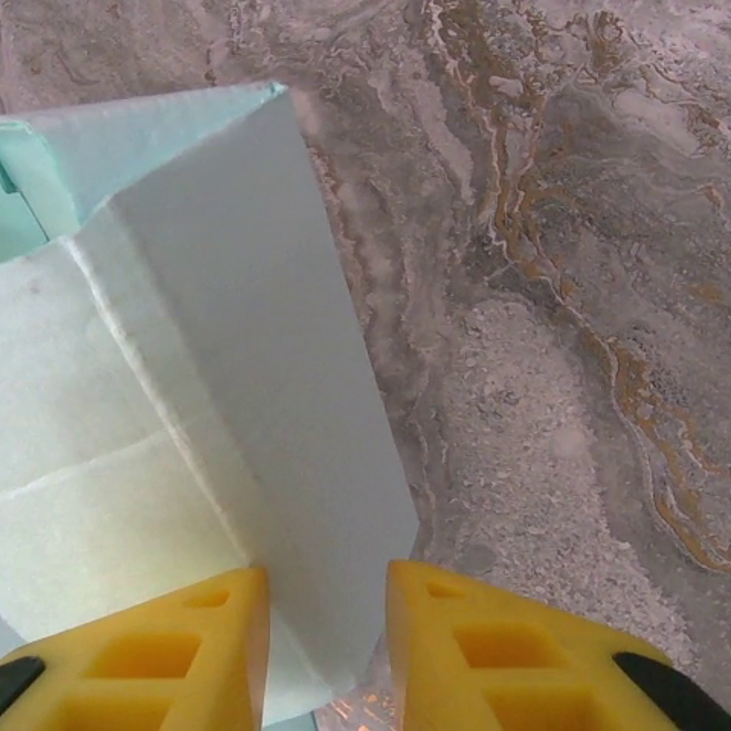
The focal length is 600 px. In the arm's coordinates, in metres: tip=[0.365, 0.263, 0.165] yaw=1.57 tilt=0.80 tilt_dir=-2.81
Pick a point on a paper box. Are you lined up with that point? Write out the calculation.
Paper box: pixel (127, 412)
Spot straight below the gripper: (357, 586)
Offset right in the image ~ -0.017 m
Offset up in the image ~ 0.024 m
Image right, in the arm's axes = (cos(yaw), sin(yaw)) = (cos(1.57), sin(1.57)) = (0.001, 1.000)
Image up, in the arm's axes = (-sin(yaw), cos(yaw)) = (-1.000, 0.001)
Move = offset right * image right + offset up * image up = -0.017 * (0.001, 1.000) + 0.024 * (-1.000, 0.001) = (-0.024, -0.017) m
Goal = tip + move = (0.365, 0.263) + (-0.024, -0.017) = (0.341, 0.246) m
Distance to move = sqrt((-0.024)**2 + (-0.017)**2) = 0.029 m
Lined up (within 0.02 m)? 0.029 >= 0.02, so no
